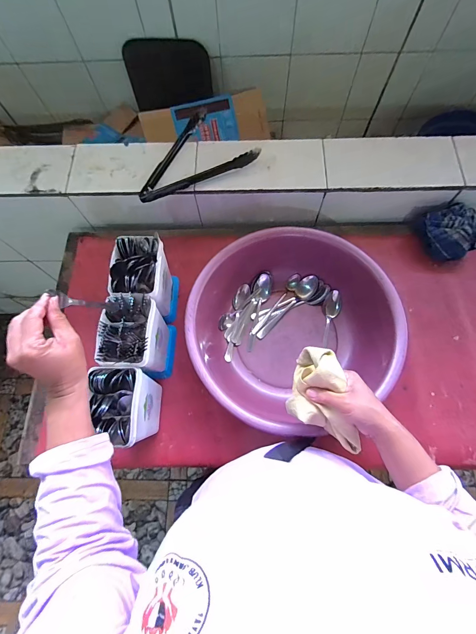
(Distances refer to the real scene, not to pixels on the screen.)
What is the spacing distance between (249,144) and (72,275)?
1.732 feet

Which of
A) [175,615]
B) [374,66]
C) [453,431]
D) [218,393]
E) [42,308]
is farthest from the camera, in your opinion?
[374,66]

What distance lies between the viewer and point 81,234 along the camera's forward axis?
78.0 centimetres

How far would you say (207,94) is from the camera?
1390 mm

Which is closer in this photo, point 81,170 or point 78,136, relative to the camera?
point 81,170

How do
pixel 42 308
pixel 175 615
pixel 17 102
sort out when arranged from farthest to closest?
pixel 17 102
pixel 42 308
pixel 175 615

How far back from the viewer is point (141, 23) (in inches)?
47.15

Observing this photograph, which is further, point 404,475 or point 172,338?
point 172,338

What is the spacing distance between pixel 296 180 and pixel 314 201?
6.7cm

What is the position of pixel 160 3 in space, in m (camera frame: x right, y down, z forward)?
(-0.298, -1.208, 1.152)

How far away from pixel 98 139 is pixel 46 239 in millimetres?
586

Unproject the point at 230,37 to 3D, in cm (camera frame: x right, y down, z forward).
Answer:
(-2.9, -116.7, 124.8)

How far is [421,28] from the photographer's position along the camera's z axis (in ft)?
3.976

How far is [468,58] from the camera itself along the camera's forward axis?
1297 mm

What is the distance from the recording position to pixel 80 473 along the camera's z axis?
0.327 m

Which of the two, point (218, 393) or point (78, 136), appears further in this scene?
point (78, 136)

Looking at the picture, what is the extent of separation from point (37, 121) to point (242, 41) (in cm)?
114.1

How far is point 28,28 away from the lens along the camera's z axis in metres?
1.252

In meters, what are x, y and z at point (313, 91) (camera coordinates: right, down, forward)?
(0.364, -1.089, 1.445)

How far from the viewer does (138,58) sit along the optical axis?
1313mm

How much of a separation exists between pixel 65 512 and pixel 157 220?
0.643 meters

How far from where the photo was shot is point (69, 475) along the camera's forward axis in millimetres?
322

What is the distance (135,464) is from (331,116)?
177.5 cm
